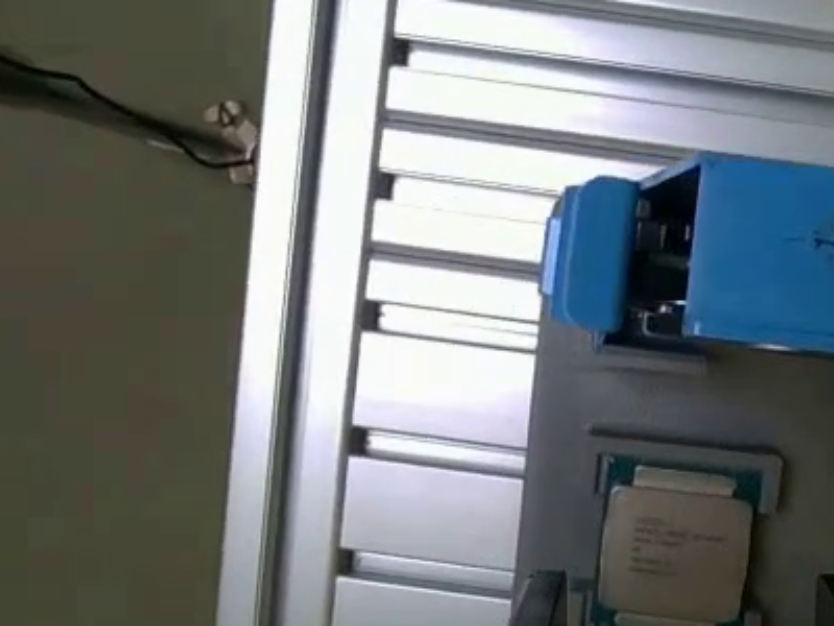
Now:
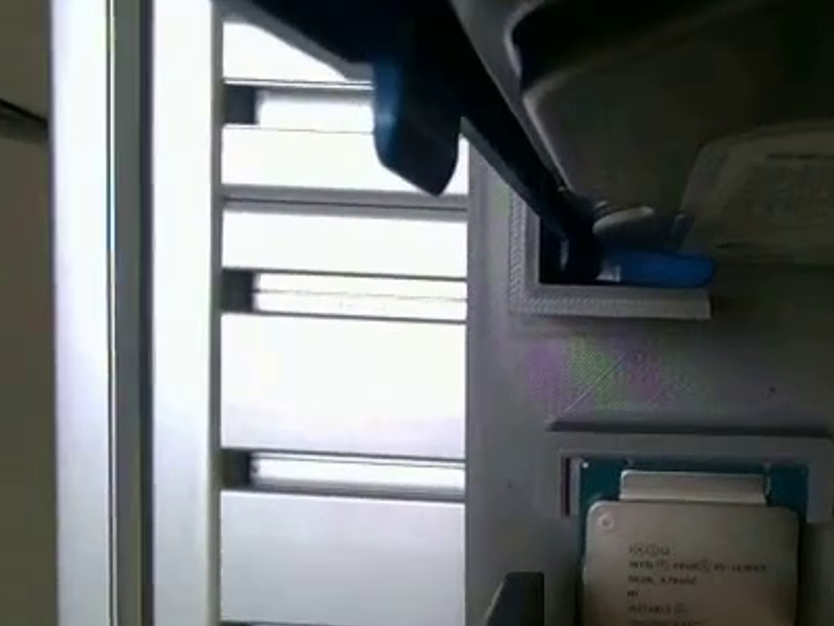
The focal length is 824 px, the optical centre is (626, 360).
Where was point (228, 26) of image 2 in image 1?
[383, 129]
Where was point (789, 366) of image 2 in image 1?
[756, 403]
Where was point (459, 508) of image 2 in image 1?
[519, 482]
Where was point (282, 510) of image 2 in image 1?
[391, 473]
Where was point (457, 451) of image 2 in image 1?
[521, 442]
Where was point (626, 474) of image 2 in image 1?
[639, 469]
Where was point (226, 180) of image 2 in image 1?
[373, 238]
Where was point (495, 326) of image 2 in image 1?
[555, 361]
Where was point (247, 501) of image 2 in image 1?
[366, 465]
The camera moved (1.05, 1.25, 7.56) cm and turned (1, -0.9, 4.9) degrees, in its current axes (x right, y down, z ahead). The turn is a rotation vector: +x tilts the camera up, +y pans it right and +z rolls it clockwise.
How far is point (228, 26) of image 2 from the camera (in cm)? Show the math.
In image 1: (383, 129)
Lens distortion: small
Without the rotation = (383, 129) rotated by (-1, 0.9, -4.9) degrees = (380, 166)
Disparity in x = 380 − 228 = 152 px
Pixels from centre = 380 − 626 = -246 px
Depth = (focal length × move right − pixels from centre × move ahead) ÷ disparity = (824 × 1.05 − (-246) × 7.56) ÷ 152 = (865.2 − (-1859.76)) ÷ 152 = 2724.96 ÷ 152 = 17.9 cm
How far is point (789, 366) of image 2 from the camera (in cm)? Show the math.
In image 1: (756, 403)
Lens distortion: small
Without the rotation = (756, 403) rotated by (-1, 0.9, -4.9) degrees = (773, 406)
Disparity in y = 406 − 366 = 40 px
Pixels from centre = 406 − 360 = 46 px
Depth = (focal length × move down − pixels from centre × move ahead) ÷ disparity = (824 × 1.25 − 46 × 7.56) ÷ 40 = (1030 − 347.76) ÷ 40 = 682.24 ÷ 40 = 17.1 cm
